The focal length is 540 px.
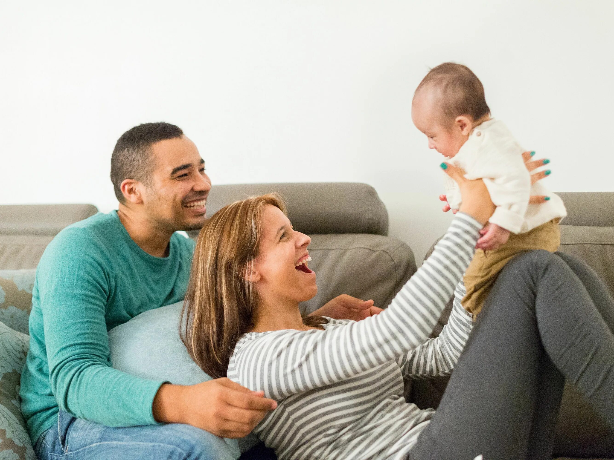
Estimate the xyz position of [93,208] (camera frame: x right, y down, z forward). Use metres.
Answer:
(-0.84, -0.08, 2.10)

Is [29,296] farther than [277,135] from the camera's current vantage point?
No

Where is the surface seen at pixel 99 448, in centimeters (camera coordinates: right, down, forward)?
(-41, 44, 106)

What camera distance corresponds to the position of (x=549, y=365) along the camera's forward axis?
38.0 inches

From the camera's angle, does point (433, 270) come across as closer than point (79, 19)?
Yes

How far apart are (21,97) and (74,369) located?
1.65 m

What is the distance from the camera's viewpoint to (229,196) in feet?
6.01

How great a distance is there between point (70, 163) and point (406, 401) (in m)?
1.66

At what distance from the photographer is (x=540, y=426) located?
1006 millimetres

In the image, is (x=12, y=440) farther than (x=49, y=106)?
No

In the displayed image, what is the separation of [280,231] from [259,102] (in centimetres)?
93

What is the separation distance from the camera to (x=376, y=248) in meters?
1.66

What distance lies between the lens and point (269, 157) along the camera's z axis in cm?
201

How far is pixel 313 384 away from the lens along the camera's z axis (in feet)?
3.35

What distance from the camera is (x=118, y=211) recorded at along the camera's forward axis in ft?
5.15

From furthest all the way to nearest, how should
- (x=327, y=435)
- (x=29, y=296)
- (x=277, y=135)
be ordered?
(x=277, y=135) → (x=29, y=296) → (x=327, y=435)

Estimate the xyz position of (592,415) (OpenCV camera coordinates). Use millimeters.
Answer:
(742, 484, 1412)

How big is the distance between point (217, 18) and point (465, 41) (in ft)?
2.99

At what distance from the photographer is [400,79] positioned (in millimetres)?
1834

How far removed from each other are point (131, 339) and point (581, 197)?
1.33 m

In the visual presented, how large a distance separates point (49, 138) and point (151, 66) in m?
0.56

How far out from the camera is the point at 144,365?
1.15 meters

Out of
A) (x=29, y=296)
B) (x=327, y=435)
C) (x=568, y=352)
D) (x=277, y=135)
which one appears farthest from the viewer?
(x=277, y=135)
